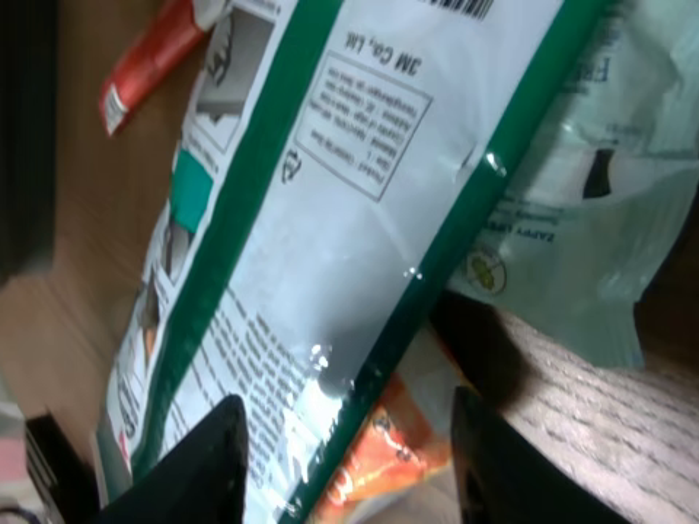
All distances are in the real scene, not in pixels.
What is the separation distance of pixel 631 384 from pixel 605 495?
0.03 metres

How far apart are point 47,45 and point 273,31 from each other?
1.010 feet

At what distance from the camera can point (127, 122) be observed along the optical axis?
0.27m

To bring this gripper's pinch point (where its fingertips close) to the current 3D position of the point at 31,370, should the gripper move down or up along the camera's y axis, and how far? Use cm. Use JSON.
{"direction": "down", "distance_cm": 8.2}

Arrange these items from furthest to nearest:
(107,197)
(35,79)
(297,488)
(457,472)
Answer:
(35,79), (107,197), (297,488), (457,472)

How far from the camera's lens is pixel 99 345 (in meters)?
0.34

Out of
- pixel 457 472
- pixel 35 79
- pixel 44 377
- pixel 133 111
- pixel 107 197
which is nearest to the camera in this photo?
pixel 457 472

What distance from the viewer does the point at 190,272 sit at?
146 millimetres

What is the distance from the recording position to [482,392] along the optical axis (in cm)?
13.3

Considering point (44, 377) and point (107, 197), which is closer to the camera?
point (107, 197)

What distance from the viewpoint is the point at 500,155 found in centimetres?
8.4

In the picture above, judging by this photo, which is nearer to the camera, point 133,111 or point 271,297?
point 271,297

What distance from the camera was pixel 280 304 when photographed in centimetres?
11.5

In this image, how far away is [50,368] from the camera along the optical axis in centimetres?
44.4

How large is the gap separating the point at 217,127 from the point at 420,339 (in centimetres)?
8.7

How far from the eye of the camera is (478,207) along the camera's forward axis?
87 millimetres

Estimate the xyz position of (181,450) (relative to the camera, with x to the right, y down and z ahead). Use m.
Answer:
(-0.025, 0.028, 0.069)

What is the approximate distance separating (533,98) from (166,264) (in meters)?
0.13

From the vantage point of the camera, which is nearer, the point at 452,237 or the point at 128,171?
the point at 452,237

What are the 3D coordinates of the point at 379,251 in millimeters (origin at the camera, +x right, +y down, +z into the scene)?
(6, -2, 96)

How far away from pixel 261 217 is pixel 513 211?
0.202ft

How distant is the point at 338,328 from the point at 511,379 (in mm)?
54

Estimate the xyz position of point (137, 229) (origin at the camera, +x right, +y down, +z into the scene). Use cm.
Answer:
(-12.5, -1.9, 27.6)

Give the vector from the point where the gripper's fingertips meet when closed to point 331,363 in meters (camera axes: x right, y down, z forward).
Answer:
(-0.002, -0.012, 0.009)

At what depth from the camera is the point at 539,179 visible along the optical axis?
0.09 m

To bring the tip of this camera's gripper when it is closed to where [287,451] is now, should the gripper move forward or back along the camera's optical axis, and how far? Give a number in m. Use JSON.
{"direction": "forward", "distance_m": 0.018}

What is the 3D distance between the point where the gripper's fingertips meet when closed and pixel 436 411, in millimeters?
29
